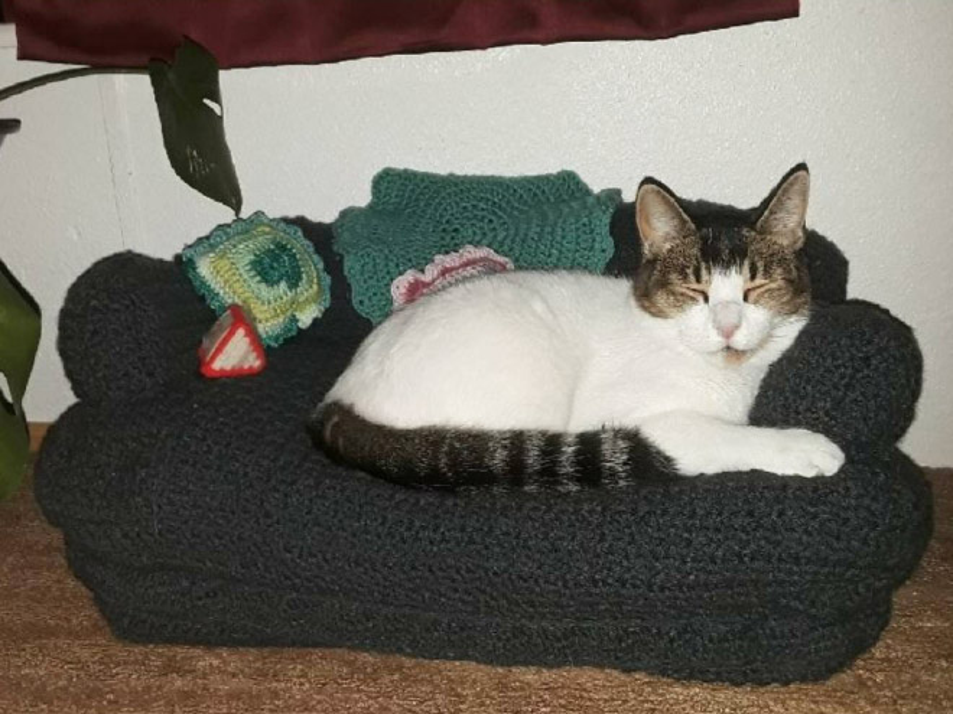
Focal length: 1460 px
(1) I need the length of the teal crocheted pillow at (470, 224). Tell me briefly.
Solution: My estimate is 26 cm.
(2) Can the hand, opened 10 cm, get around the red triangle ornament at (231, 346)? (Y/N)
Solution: Y
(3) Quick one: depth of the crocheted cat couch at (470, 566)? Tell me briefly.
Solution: Close to 107 cm.
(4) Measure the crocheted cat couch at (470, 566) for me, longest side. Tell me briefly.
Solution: About 67 cm.
